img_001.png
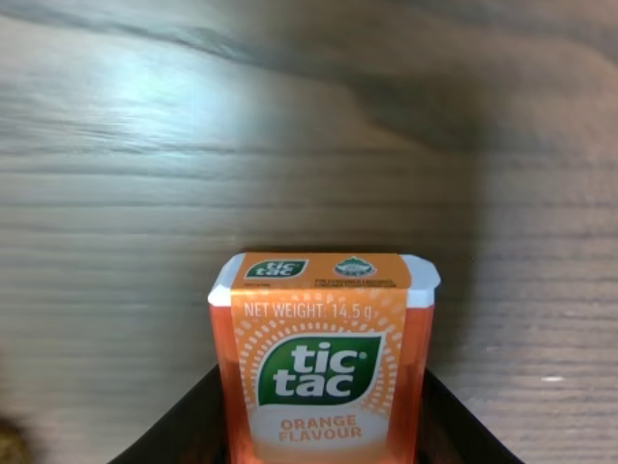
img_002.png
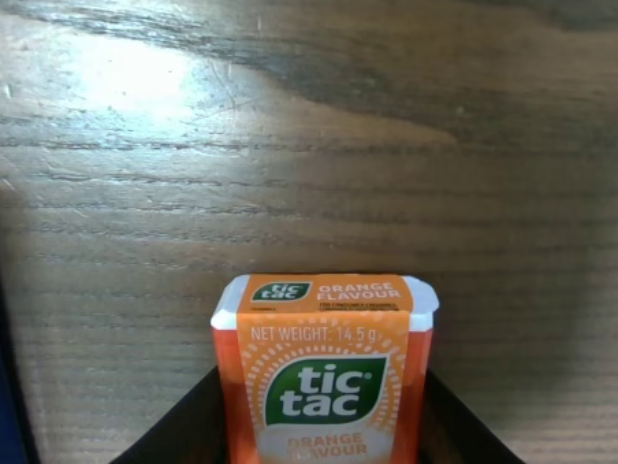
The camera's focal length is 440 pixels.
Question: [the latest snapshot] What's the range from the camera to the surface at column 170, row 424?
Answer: Approximately 72 millimetres

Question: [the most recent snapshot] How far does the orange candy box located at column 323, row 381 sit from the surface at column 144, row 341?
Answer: Approximately 40 millimetres

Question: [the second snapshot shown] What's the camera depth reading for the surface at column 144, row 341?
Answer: Approximately 92 millimetres

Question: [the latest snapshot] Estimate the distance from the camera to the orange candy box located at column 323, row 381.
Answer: Approximately 74 millimetres

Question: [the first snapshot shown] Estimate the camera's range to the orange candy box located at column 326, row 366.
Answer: Approximately 76 millimetres

